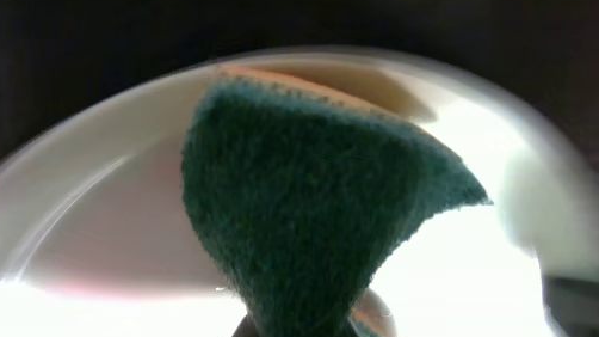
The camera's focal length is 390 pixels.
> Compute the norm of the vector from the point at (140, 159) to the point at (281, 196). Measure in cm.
4.4 cm
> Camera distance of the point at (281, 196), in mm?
Around 72 mm.
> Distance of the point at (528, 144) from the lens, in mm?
It's about 111 mm away.
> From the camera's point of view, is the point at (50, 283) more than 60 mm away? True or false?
True.
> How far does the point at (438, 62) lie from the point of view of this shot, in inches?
The point at (438, 62) sits about 4.1 in away.
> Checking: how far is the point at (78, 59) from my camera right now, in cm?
Looks like 8.5 cm.
